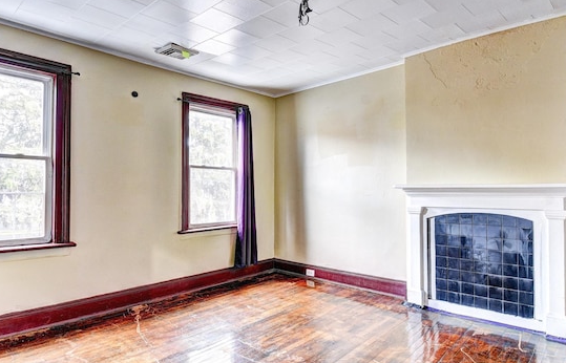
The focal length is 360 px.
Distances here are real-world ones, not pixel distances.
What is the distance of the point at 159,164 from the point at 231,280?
1.84 meters

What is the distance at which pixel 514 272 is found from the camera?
10.4 ft

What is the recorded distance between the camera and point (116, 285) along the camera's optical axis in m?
3.75

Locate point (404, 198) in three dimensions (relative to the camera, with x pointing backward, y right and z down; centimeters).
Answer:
(-409, 139, 20)

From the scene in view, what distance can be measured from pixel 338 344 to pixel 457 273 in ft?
4.81

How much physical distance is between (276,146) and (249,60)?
1.75 meters

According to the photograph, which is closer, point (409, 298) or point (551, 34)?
point (551, 34)

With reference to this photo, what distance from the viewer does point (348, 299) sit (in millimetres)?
4054

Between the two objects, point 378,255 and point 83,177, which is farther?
point 378,255

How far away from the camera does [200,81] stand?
4.63 metres

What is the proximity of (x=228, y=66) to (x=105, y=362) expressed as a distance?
3177 mm

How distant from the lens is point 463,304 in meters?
3.45

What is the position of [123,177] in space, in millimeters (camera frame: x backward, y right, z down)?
(-3831, -1680, -38)

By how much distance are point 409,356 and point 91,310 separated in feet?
9.66

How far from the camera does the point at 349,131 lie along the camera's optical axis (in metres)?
4.67

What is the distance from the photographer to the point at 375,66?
4.27 metres

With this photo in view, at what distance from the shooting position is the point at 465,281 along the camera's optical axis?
345cm

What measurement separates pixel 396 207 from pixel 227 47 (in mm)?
2545

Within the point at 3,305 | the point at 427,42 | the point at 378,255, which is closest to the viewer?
the point at 3,305

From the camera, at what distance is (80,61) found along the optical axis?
3.56m

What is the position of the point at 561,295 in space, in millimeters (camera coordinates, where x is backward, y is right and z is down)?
(-2906, 2279, 933)

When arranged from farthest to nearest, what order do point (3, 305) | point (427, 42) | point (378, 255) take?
point (378, 255)
point (427, 42)
point (3, 305)

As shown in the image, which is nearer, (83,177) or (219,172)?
(83,177)
